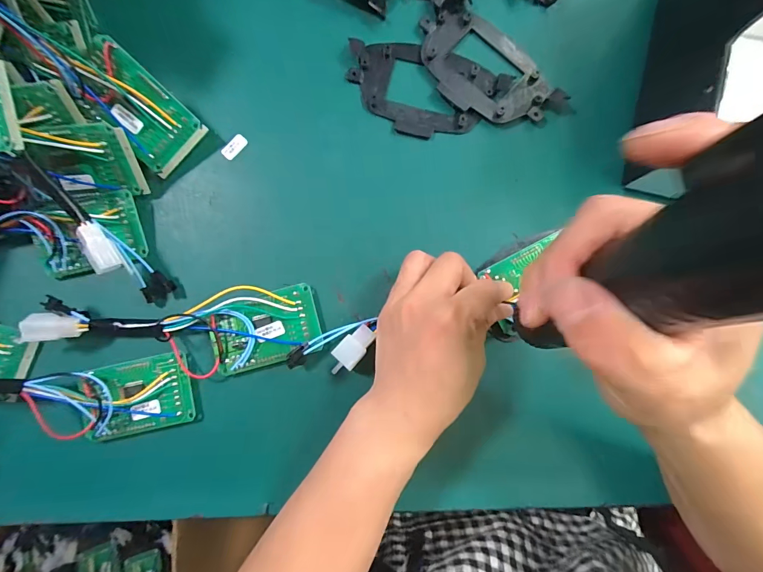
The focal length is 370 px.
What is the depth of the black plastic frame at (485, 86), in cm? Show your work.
Edge pixels: (435, 0), (559, 111)
Physical size ~ 12.4 cm
Size in pixels = sqrt((559 - 435)**2 + (111 - 0)**2) = 166 px
Depth = focal length * physical size / size in pixels = 370 * 12.4 / 166 = 27.6 cm
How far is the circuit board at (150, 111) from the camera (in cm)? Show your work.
Edge pixels: (91, 42), (198, 143)
Physical size ~ 9.9 cm
Size in pixels = sqrt((198 - 91)**2 + (143 - 42)**2) = 147 px
Depth = focal length * physical size / size in pixels = 370 * 9.9 / 147 = 24.9 cm
